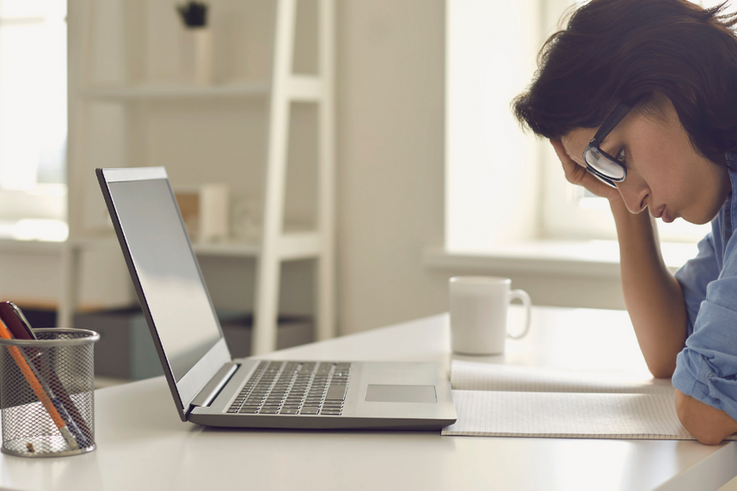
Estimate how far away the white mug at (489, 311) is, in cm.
121.2
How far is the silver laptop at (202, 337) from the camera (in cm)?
87.3
